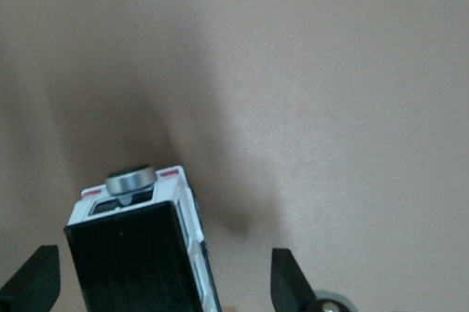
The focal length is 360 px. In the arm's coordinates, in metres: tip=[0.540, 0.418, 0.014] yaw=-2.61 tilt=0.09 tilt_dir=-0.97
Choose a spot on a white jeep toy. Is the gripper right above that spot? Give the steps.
White jeep toy: pixel (141, 269)
Going straight down, the gripper lands at: (168, 257)
Error right in the picture ≈ -0.008 m
Error up in the picture ≈ 0.010 m (measured in the arm's xy plane; from this camera angle, the point appears below the landing spot)
Picture right, in the arm's axes = (cos(yaw), sin(yaw)) = (cos(-2.61), sin(-2.61)) = (-0.862, -0.507)
Picture up, in the arm's axes = (-sin(yaw), cos(yaw)) = (0.507, -0.862)
Move = error right × picture right + error up × picture up = -0.008 × (-0.862, -0.507) + 0.010 × (0.507, -0.862) = (0.012, -0.005) m
Target = tip + move = (0.540, 0.418) + (0.012, -0.005) = (0.552, 0.413) m
Distance to move = √(0.012² + (-0.005)²) = 0.013 m
Lined up (within 0.02 m)? 0.013 < 0.02, so yes
